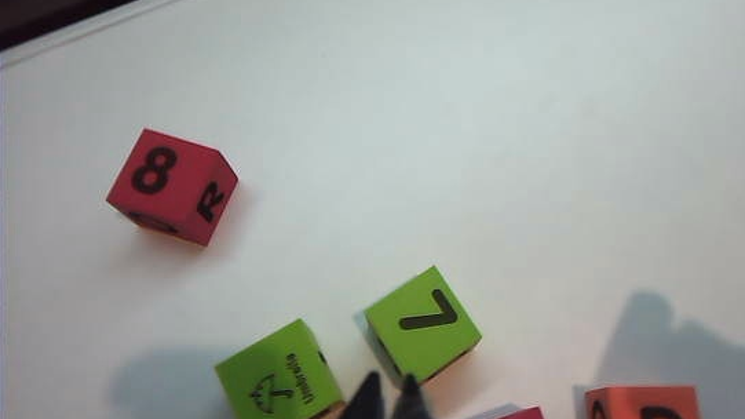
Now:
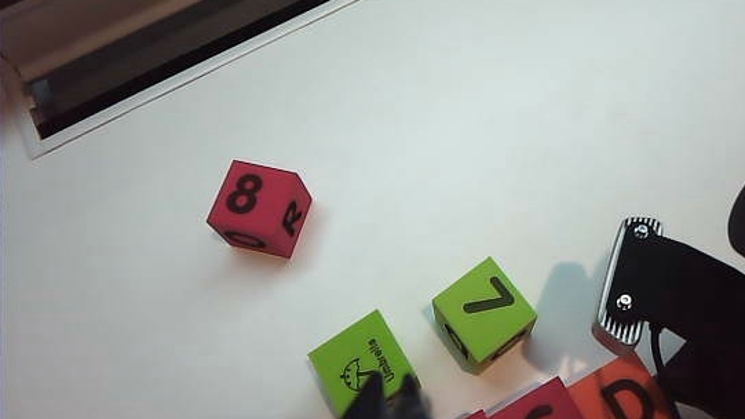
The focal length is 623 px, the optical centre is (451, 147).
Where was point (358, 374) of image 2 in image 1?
[272, 393]
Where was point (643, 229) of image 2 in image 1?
moved
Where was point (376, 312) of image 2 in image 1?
[299, 321]
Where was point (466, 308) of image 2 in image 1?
[402, 323]
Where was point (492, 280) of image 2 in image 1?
[434, 293]
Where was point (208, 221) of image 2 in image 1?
[108, 199]
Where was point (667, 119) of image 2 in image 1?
[644, 122]
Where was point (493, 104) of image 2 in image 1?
[456, 87]
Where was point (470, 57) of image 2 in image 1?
[434, 30]
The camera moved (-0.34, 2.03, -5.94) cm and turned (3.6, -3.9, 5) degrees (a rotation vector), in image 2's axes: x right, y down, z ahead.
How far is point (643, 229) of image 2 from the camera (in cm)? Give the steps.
Match in image 1: it moved, so can't triangulate
Estimated depth ≈ 34.4 cm
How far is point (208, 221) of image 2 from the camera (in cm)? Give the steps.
Match in image 1: (108, 199)
Lens distortion: small
Corrected for the turn = (108, 199) rotated by (-3.6, 3.9, -5) degrees = (166, 263)
Shift in x = 166 - 208 = -42 px
Pixels from centre = 166 - 451 = -285 px
Depth = (focal length · move right - pixels from centre · move ahead) / shift = (623 · (-0.34) - (-285) · (-5.94)) / (-42) = (-211.82 - 1692.9) / (-42) = -1904.72 / (-42) = 45.4 cm
